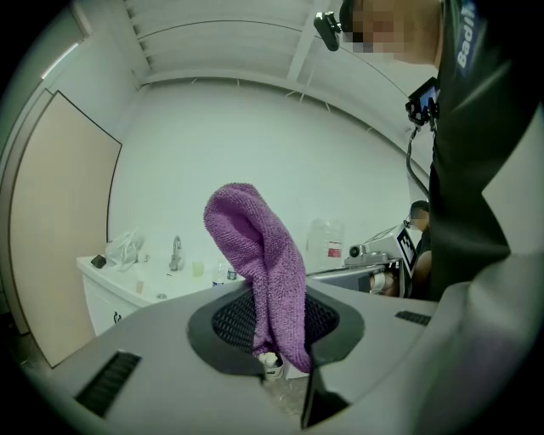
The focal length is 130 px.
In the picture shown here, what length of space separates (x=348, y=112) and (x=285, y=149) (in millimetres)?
1014

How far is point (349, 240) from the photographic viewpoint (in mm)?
1123

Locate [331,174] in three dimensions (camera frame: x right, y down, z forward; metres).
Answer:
(0.582, -0.413, 1.159)

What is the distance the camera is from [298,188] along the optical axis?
107.6cm

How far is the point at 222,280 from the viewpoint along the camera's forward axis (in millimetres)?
595

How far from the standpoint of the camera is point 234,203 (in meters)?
0.090

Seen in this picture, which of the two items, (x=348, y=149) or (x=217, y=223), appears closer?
(x=217, y=223)

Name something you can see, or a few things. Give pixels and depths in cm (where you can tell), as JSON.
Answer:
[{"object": "cloth", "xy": [259, 263], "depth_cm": 8.7}, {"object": "cabinet", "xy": [107, 295]}]

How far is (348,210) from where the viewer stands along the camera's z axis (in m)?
1.153

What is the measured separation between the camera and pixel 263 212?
0.089 metres

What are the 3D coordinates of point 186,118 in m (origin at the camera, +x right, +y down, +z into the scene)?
(-0.864, -0.988, 0.955)

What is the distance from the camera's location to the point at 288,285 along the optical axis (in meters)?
0.078

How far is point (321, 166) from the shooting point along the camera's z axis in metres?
1.147

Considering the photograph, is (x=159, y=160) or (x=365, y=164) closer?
(x=159, y=160)

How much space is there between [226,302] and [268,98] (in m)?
1.725

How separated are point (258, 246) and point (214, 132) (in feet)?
4.280

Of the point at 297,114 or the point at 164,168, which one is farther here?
the point at 297,114

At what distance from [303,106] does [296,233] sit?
4.717ft
